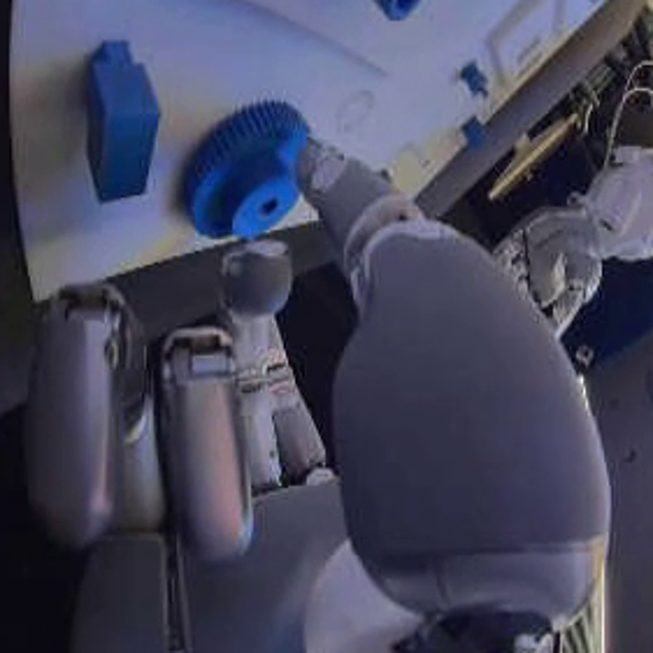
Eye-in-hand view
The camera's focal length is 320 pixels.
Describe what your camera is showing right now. A grey robotic hand reaches with its thumb and a finger toward a blue toothed wheel on a pale surface, with other blue pieces nearby and another robotic hand in the background.
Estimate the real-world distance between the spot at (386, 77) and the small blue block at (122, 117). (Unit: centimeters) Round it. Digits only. 13
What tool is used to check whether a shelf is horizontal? A spirit level
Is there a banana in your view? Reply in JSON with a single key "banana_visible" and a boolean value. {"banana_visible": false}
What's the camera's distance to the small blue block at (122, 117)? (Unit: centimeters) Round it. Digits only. 5
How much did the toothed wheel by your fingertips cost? I can't tell its price from the picture.
